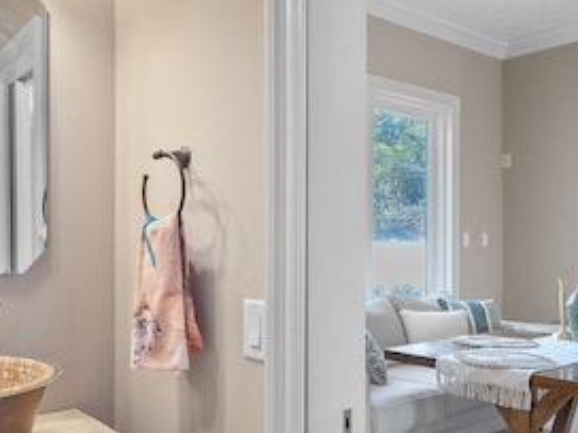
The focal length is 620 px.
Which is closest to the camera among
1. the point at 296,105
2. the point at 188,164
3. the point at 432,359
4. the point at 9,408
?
the point at 9,408

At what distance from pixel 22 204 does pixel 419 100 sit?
12.9ft

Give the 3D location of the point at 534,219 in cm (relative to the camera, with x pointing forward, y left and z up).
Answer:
(551, -195, -4)

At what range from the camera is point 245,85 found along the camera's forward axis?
1334 mm

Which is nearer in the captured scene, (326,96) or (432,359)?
(326,96)

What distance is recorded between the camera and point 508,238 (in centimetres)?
567

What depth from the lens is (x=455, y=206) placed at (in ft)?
17.2

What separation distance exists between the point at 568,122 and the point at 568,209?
27.0 inches

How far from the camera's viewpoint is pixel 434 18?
4.91m

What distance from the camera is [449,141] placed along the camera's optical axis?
207 inches

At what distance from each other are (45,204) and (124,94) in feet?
1.25

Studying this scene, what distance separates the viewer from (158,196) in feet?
5.18

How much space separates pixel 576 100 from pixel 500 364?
320 cm

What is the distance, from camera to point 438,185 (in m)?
5.25

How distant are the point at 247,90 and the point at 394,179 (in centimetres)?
373

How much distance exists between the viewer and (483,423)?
372 centimetres

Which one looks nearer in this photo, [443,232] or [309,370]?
[309,370]

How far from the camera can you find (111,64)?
1.73 metres

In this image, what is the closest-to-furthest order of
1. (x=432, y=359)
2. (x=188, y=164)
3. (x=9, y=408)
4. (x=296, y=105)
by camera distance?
(x=9, y=408) → (x=296, y=105) → (x=188, y=164) → (x=432, y=359)

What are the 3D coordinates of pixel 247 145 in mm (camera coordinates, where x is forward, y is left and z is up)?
(1326, 96, 149)

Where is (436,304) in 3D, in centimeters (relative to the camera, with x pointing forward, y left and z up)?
(438, -95, -60)

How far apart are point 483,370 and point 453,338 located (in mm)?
1003

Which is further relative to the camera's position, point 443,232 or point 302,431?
point 443,232
